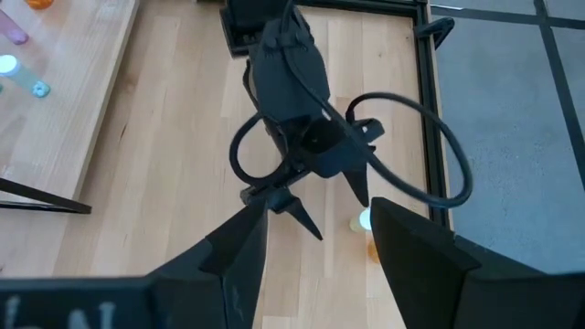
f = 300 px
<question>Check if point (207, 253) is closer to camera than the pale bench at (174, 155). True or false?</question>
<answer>True.</answer>
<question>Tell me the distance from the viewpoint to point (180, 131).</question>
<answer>It's about 18.4 in away.</answer>
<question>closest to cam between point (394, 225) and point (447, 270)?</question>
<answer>The nearer one is point (447, 270).</answer>
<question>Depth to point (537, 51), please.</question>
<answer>Point (537, 51) sits about 64.5 in away.</answer>
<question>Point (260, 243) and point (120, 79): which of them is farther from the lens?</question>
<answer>Point (120, 79) is more distant.</answer>
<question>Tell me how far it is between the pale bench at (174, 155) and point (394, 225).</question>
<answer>16.7 in</answer>
